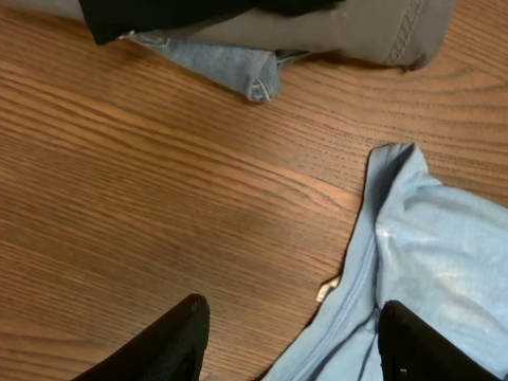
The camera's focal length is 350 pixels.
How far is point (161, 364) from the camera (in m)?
0.065
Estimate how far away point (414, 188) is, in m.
0.240
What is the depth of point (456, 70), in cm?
26.1
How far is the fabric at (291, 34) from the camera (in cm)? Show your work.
Physical size ≈ 15.5 cm
Endpoints: (194, 34), (443, 34)
Size in the image = 443 − 194 = 249 px
Depth = focal length × physical size ÷ size in the image = 350 × 15.5 ÷ 249 = 21.8 cm
